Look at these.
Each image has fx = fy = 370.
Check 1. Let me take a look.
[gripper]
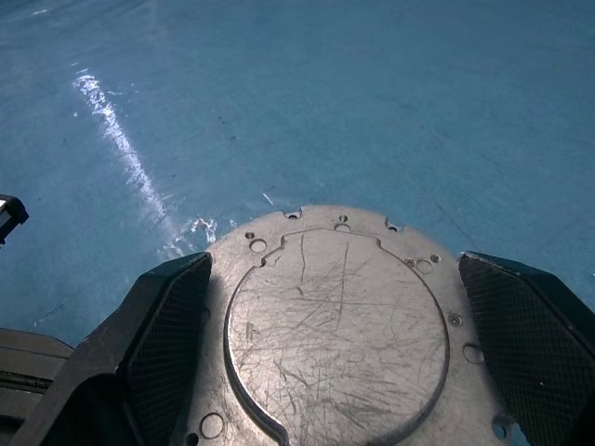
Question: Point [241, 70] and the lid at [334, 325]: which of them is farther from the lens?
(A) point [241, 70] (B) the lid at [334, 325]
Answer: (A) point [241, 70]

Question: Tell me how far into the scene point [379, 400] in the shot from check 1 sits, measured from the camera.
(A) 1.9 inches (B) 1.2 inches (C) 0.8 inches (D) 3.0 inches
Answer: (D) 3.0 inches

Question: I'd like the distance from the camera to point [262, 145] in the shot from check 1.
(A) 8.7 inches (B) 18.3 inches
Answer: (A) 8.7 inches

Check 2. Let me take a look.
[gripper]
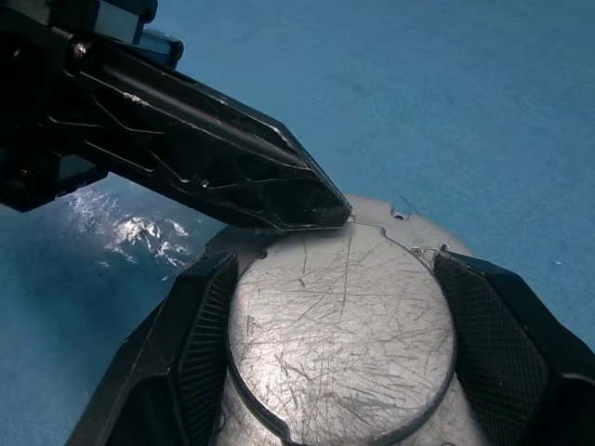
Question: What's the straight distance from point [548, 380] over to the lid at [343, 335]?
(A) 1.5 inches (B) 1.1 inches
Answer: (A) 1.5 inches

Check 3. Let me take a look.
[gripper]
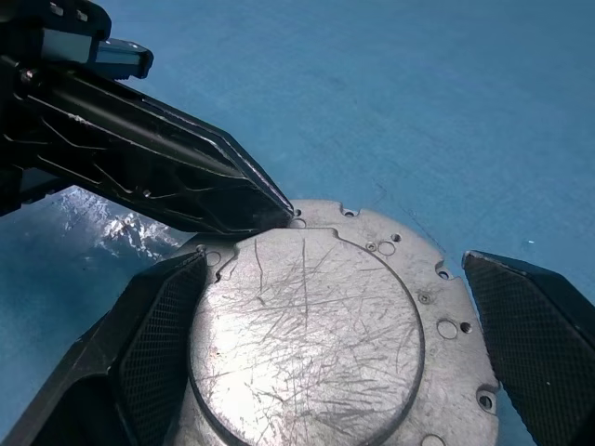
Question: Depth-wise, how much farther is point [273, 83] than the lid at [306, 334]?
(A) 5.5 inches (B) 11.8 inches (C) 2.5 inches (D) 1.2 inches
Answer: (A) 5.5 inches

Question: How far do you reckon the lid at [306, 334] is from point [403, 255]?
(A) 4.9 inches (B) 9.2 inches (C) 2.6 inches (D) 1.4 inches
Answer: (D) 1.4 inches

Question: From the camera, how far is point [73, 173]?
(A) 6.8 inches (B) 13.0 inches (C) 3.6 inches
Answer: (C) 3.6 inches

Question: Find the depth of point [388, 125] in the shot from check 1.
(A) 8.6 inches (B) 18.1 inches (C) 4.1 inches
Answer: (A) 8.6 inches

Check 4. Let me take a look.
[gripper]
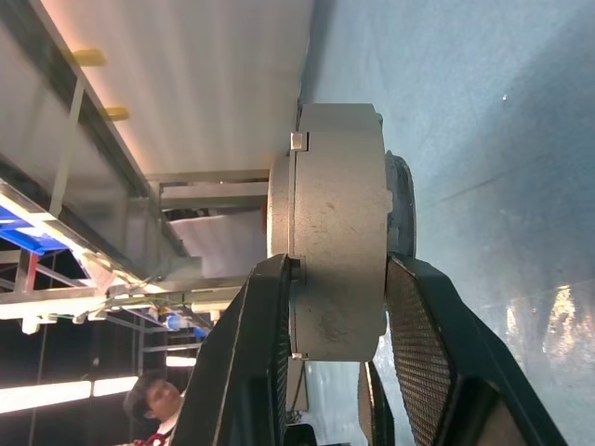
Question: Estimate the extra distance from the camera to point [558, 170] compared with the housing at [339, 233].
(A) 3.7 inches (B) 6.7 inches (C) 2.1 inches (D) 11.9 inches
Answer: (C) 2.1 inches

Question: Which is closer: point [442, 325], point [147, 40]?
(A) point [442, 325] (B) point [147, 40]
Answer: (A) point [442, 325]

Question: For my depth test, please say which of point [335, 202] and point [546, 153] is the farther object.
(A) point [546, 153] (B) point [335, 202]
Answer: (A) point [546, 153]

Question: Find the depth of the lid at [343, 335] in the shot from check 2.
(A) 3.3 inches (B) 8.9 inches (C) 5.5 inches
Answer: (A) 3.3 inches

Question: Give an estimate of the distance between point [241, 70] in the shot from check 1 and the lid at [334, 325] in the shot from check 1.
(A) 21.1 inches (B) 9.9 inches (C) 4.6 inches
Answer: (B) 9.9 inches

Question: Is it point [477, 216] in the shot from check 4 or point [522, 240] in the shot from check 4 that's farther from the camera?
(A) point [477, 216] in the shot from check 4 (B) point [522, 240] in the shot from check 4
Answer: (A) point [477, 216] in the shot from check 4

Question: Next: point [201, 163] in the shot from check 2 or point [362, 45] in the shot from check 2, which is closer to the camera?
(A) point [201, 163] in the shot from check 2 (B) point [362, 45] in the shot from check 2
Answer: (A) point [201, 163] in the shot from check 2

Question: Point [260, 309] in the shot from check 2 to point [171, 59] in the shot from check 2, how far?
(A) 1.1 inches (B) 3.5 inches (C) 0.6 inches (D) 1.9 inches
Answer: (B) 3.5 inches

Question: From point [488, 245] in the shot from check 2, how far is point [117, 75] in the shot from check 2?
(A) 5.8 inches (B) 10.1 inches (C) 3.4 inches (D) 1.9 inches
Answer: (A) 5.8 inches

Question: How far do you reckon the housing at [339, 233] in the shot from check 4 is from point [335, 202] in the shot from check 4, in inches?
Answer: 0.3 inches

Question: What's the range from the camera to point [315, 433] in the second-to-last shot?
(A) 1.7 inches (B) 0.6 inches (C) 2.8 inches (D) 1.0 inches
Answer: (C) 2.8 inches

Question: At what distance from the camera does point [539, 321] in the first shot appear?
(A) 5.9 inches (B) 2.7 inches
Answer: (B) 2.7 inches

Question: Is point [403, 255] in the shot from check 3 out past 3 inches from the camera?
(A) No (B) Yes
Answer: (B) Yes

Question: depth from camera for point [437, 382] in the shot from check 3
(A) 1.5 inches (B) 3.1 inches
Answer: (B) 3.1 inches

